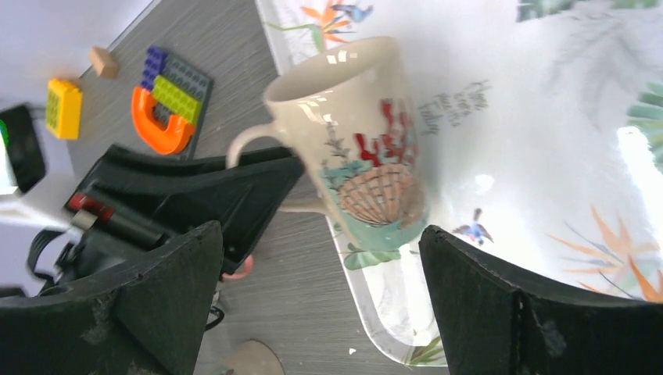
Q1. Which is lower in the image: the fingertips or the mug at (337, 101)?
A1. the fingertips

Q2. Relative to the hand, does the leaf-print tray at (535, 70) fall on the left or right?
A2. right

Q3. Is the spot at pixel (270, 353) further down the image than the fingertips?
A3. yes

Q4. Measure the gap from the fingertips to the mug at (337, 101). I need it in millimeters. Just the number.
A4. 76

